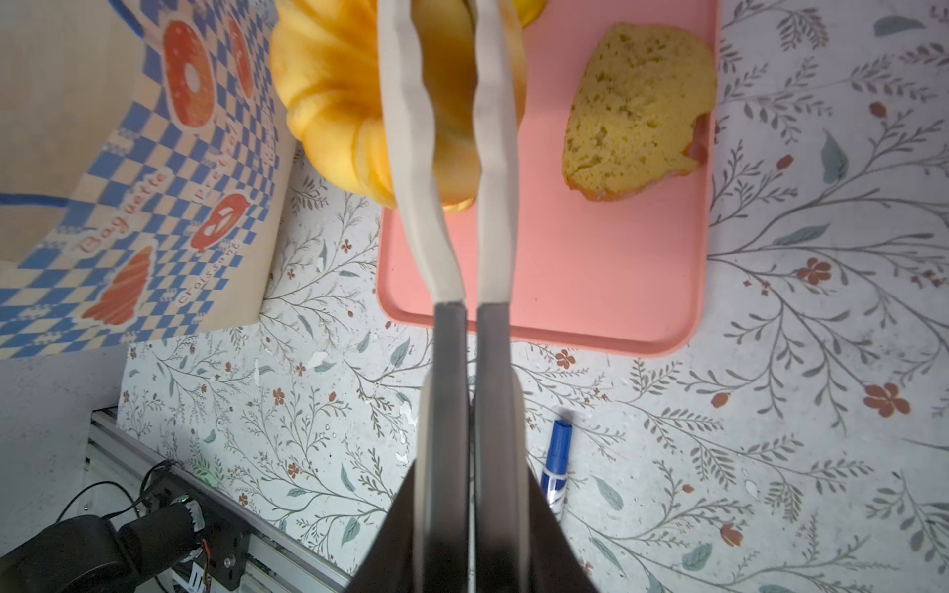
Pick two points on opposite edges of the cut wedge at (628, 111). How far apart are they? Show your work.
Physical size ~ 8.3 cm
Endpoints: (574, 97), (694, 129)
Size in the image = sqrt((694 - 574)**2 + (129 - 97)**2) = 124 px
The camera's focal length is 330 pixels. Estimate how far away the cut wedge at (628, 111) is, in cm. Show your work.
Distance = focal length * physical size / size in the image = 330 * 8.3 / 124 = 22.1 cm
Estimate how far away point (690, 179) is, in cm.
23.3
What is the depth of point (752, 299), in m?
0.218
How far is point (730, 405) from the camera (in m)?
0.219
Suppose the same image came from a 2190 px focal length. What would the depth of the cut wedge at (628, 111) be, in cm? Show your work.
Distance = focal length * physical size / size in the image = 2190 * 8.3 / 124 = 146.6 cm
